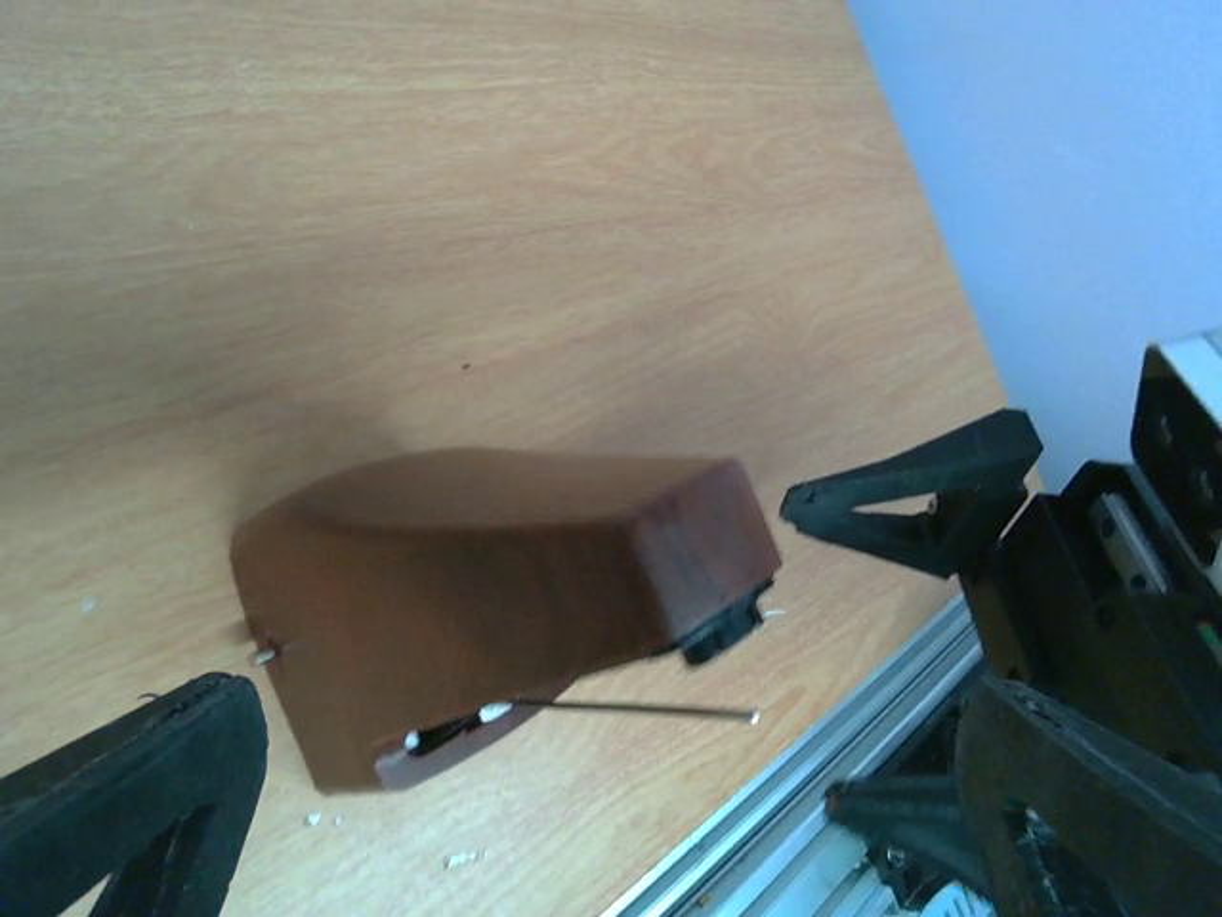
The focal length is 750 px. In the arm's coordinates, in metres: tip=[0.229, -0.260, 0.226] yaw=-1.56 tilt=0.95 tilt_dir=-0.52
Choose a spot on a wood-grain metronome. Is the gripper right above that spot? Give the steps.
Wood-grain metronome: pixel (430, 587)
Going straight down, the gripper lands at: (254, 703)
Error right in the picture ≈ 0.008 m
Error up in the picture ≈ 0.027 m
Picture right, in the arm's axes = (cos(yaw), sin(yaw)) = (cos(-1.56), sin(-1.56)) = (0.011, -1.000)
Picture up, in the arm's axes = (-sin(yaw), cos(yaw)) = (1.000, 0.011)
Move = error right × picture right + error up × picture up = 0.008 × (0.011, -1.000) + 0.027 × (1.000, 0.011) = (0.027, -0.008) m
New position = tip + move = (0.229, -0.260) + (0.027, -0.008) = (0.256, -0.268) m
Length of the move = √(0.027² + (-0.008)²) = 0.028 m
Lined up (within 0.02 m)? 0.028 ≥ 0.02, so no
